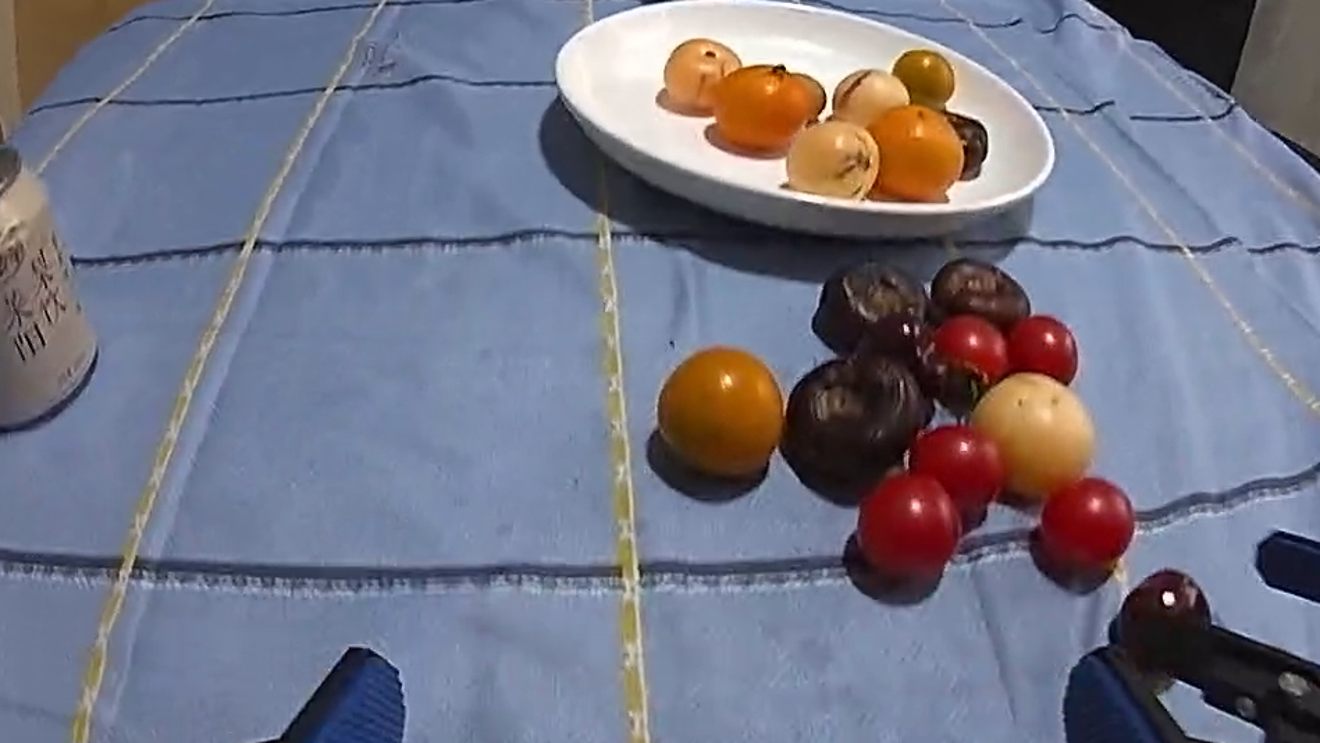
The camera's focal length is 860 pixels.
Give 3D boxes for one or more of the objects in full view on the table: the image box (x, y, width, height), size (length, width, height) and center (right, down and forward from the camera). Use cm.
red cherry tomato: [857, 470, 104, 107], [2.8, 2.3, 2.3], [6.9, 4.7, 23.3] cm
red cherry tomato: [1038, 477, 98, 93], [2.8, 2.2, 2.2], [12.9, 4.9, 23.6] cm

